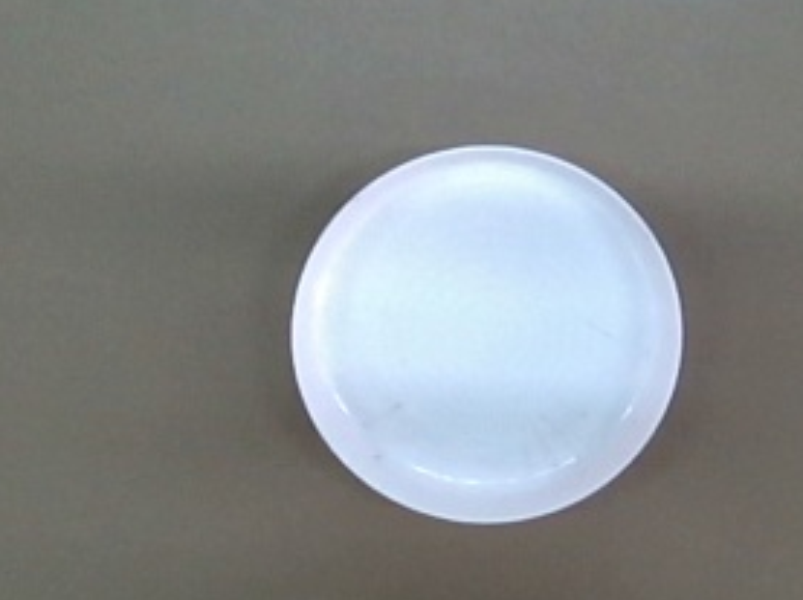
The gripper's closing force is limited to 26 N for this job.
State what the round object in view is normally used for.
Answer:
Serving or holding food
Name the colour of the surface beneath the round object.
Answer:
Greyish brown
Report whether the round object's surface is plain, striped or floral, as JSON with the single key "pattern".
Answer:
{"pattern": "plain"}
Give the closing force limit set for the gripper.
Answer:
26 N
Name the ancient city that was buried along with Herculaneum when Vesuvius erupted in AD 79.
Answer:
Pompeii was buried along with Herculaneum by the eruption.
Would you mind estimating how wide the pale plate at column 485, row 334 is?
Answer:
approx. 18.6 cm
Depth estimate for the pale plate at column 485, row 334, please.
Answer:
approx. 54.6 cm
